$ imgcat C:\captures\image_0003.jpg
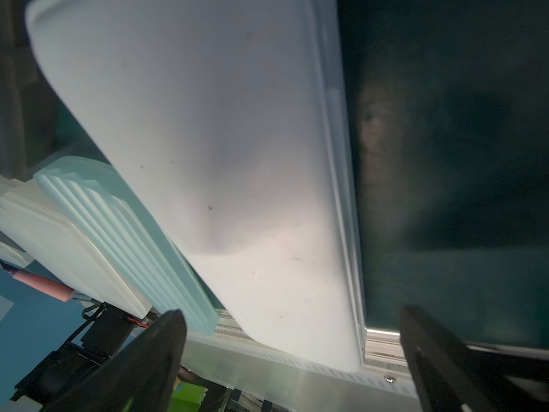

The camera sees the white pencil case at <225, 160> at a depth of 7.2 cm.
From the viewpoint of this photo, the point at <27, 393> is 35.5 cm away.
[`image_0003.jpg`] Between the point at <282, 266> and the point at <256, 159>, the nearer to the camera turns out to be the point at <256, 159>.
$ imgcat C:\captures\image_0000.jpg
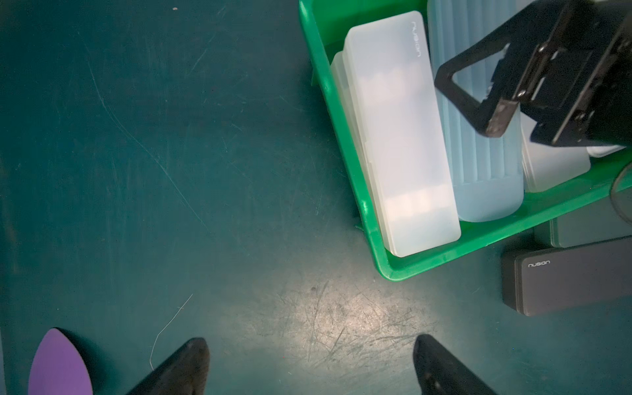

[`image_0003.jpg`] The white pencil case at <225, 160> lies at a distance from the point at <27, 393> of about 50.6 cm.
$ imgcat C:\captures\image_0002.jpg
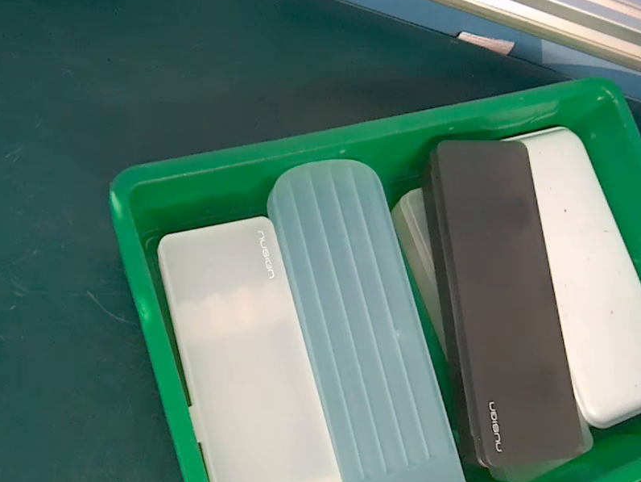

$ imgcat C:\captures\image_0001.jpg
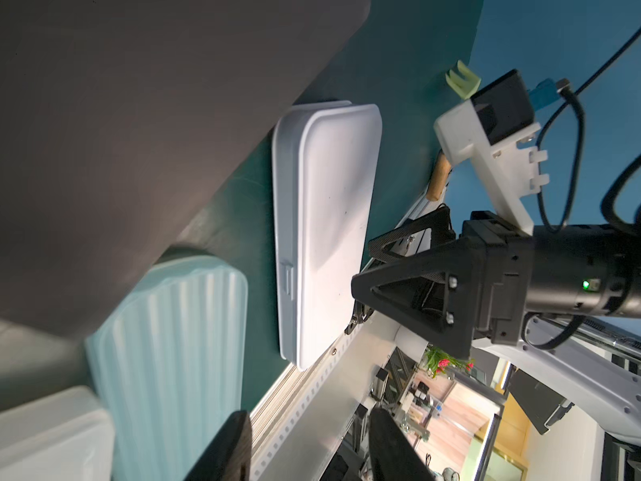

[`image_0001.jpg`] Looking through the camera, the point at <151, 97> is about 8.0 cm away.
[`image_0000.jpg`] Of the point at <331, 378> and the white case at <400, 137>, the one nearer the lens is the white case at <400, 137>.
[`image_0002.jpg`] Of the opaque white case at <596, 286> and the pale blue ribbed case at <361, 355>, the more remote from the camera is the opaque white case.
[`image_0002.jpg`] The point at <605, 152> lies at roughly 42.4 cm from the camera.
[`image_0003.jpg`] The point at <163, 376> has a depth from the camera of 8.9 cm.
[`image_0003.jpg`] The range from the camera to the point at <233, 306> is 15.2 cm.
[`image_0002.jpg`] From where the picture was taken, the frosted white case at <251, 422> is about 27.7 cm away.
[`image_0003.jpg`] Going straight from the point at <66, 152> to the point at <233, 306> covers 14.2 cm.
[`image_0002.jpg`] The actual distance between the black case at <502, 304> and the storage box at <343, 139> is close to 13.8 cm.
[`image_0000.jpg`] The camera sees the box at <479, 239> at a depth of 20.9 cm.
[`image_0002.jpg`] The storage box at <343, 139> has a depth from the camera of 33.9 cm.
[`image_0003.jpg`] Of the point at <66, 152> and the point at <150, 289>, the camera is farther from the point at <150, 289>.
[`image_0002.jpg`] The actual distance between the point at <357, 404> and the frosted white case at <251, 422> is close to 6.2 cm.
